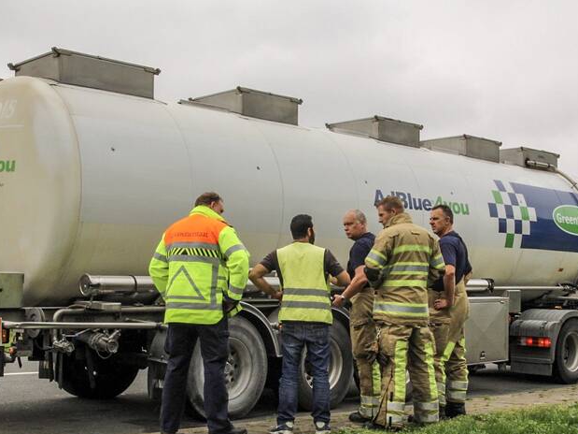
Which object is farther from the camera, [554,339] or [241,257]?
[554,339]

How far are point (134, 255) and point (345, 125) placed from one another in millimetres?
4554

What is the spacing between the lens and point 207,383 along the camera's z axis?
734 cm

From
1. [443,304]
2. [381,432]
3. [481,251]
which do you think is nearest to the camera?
[381,432]

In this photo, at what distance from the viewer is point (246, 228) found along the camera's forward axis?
939cm

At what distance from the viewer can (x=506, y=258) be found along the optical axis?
1274cm

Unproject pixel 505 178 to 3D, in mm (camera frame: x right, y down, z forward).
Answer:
(3114, -555, 13225)

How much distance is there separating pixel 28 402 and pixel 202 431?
3.14 meters

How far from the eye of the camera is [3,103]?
345 inches

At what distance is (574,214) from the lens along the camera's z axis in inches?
563

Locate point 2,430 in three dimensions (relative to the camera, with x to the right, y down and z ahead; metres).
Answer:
(-2.56, 1.90, 8.09)

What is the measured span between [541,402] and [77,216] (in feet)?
17.4

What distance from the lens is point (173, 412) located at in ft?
24.0

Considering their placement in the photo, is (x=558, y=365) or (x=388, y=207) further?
(x=558, y=365)

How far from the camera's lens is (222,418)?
7.27 metres

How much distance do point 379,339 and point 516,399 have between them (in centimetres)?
315

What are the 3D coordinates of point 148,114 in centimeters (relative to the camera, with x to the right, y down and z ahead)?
(-138, -100, 899)

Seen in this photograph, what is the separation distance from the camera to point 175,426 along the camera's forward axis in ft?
24.0

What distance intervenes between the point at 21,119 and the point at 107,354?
2.31 m

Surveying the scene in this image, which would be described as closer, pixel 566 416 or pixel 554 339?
pixel 566 416

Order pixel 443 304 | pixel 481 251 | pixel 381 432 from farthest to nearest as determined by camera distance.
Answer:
1. pixel 481 251
2. pixel 443 304
3. pixel 381 432

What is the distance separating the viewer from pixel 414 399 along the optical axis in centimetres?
786

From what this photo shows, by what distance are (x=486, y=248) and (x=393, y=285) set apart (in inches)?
194
